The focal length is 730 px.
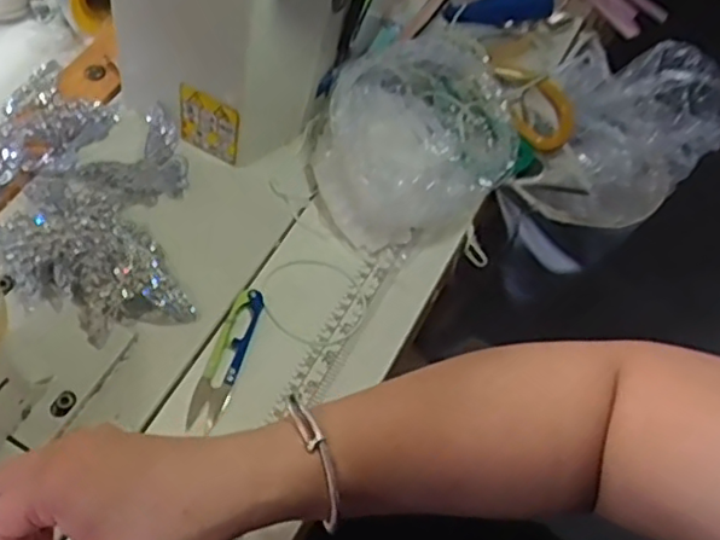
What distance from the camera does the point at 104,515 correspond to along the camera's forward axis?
0.911 ft

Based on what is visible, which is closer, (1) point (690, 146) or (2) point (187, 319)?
(2) point (187, 319)

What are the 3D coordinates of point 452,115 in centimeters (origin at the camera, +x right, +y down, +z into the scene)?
(6.8, -11.6, 57.0)

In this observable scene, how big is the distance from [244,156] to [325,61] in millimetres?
92

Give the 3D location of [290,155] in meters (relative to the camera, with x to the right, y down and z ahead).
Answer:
(-0.054, -0.087, 0.561)

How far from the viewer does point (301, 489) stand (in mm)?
300

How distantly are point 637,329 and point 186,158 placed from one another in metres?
1.421

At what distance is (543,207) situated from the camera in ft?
1.965

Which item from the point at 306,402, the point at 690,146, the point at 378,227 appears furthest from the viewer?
the point at 690,146

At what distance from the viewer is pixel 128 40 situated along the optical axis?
50.6 centimetres

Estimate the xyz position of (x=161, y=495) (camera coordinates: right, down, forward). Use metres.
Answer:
(-0.079, 0.090, 0.281)

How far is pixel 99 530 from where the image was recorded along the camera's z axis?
0.280 meters

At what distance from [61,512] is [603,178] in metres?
0.509

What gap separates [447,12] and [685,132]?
21.8 cm

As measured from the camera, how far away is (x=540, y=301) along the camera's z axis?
2.318 feet

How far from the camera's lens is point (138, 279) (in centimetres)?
45.9

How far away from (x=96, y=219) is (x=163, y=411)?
0.137m

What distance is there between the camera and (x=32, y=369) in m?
0.433

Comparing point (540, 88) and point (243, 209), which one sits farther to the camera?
point (540, 88)

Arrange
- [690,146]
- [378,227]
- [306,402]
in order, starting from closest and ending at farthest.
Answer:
[306,402], [378,227], [690,146]

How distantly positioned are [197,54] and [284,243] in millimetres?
143

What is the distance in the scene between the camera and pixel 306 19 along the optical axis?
1.610 feet

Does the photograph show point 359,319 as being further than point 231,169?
No
